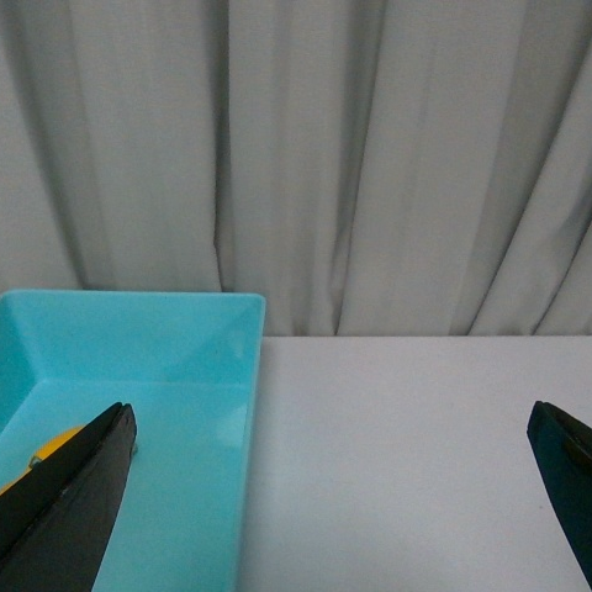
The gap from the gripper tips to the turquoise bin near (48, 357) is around 42.7 cm.
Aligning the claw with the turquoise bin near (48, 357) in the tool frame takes 22.6 cm left and 20.6 cm down.
